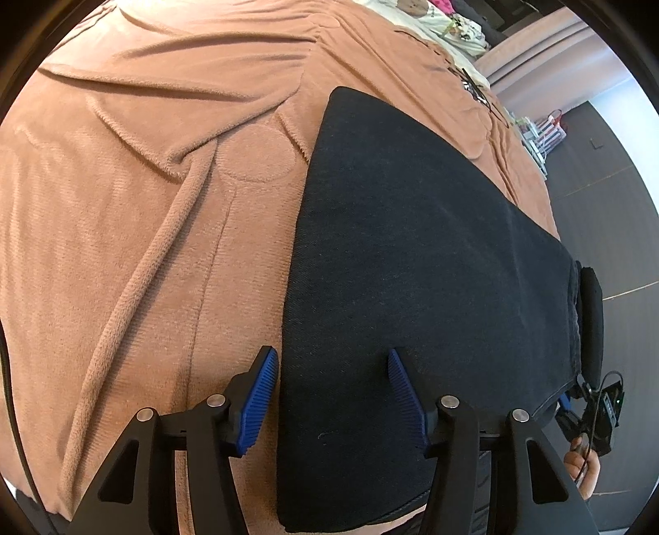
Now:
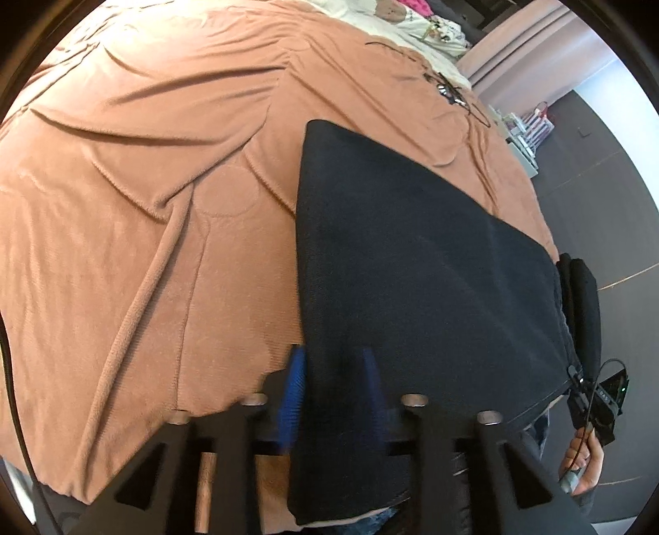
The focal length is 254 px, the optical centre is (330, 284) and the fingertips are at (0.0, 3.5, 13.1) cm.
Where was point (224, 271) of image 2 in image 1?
[252, 246]
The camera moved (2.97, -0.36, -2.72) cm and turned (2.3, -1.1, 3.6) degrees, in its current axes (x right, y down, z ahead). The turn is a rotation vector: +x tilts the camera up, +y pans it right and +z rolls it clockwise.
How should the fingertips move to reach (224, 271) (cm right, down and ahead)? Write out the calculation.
Match in image 1: (252, 246)
Lens distortion: too large to triangulate
Estimated depth ≈ 14.9 cm
Right of the camera ≈ -6.7 cm
Down from the camera ≈ -0.8 cm
From the fingertips = (right, down, depth) − fingertips = (-6.7, -0.8, 14.9) − (0.0, 3.5, 13.1) = (-6.7, -4.3, 1.8) cm
Between the fingers? no
